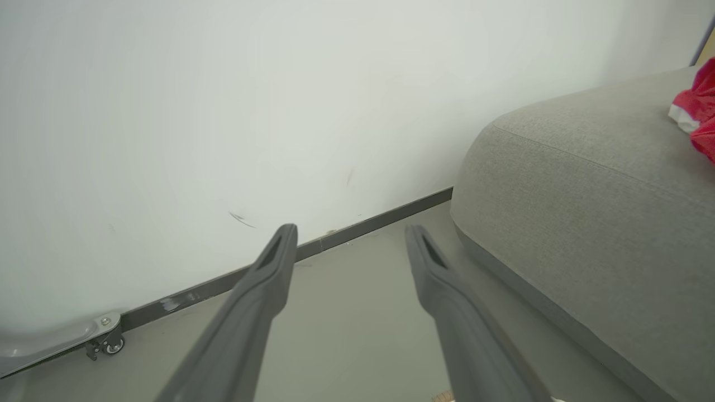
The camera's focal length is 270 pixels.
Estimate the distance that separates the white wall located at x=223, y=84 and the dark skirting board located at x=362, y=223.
18.6 inches
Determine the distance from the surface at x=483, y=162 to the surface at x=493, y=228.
4.9 inches
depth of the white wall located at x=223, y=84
17.9 inches
